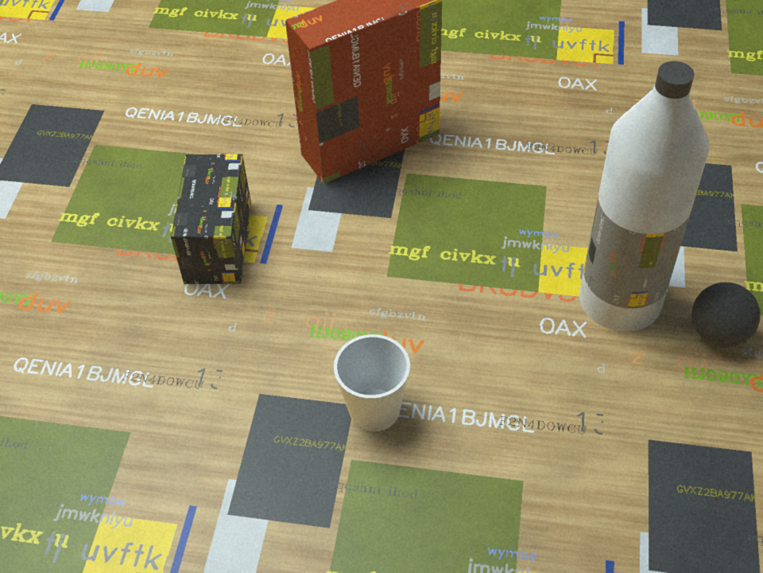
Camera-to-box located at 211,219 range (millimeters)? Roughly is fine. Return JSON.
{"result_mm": 1112}
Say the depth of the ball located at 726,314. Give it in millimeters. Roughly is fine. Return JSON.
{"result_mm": 1043}
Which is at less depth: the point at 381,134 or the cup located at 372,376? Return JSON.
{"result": "cup located at 372,376"}
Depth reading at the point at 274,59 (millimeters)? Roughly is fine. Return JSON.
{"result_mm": 1393}
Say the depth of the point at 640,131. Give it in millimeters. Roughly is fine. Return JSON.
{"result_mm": 919}
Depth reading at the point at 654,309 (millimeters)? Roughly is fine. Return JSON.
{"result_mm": 1089}
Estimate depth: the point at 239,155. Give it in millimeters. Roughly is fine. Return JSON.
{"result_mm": 1170}
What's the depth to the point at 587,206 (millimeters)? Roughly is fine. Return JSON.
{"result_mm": 1216}
